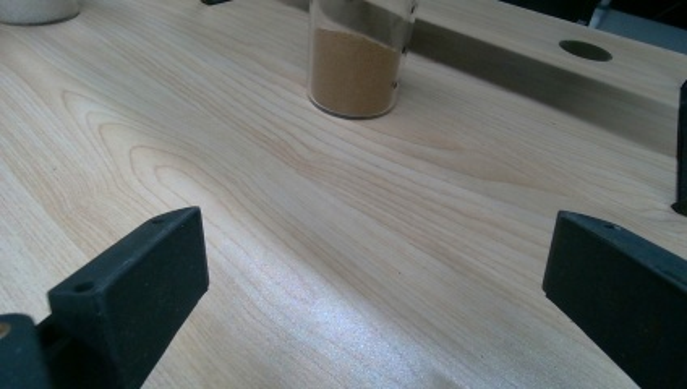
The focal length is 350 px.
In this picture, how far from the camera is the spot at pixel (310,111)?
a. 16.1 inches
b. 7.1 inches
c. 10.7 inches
b.
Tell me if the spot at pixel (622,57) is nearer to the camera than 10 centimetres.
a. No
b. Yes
a.
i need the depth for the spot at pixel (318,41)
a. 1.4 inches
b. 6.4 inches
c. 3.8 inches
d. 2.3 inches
b.
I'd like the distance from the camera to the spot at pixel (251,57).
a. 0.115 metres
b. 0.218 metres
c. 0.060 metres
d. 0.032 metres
b.
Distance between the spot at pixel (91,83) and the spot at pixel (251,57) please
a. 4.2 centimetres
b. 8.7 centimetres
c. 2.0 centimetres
b.
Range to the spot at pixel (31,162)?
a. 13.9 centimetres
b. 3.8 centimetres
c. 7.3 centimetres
a.
